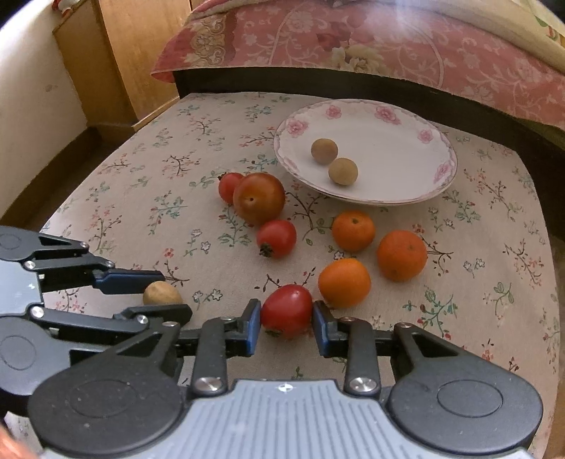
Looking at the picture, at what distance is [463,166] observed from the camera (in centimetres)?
24.7

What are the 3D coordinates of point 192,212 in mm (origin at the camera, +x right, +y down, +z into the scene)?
(-89, -32, 242)

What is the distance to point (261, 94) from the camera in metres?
0.38

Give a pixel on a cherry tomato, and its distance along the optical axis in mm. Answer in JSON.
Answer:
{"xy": [286, 309], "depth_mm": 133}

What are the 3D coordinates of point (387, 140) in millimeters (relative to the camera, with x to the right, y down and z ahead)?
(117, -119, 267)

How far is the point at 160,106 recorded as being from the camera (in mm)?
749

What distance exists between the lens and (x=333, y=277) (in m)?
0.16

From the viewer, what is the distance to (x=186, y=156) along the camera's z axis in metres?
0.30

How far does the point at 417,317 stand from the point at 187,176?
0.871 ft

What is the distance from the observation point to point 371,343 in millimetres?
79

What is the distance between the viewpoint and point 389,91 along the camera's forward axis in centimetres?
29.6

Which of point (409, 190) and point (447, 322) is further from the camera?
point (409, 190)

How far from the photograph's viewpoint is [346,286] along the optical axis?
0.520 ft

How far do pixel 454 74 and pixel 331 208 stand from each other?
10.15 inches

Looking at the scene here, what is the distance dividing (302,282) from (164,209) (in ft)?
0.53

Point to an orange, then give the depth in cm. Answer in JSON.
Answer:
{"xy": [343, 281], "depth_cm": 15.9}

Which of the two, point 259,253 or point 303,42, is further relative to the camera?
point 303,42

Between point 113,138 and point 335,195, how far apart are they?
3.398 feet

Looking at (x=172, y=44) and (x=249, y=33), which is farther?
(x=172, y=44)
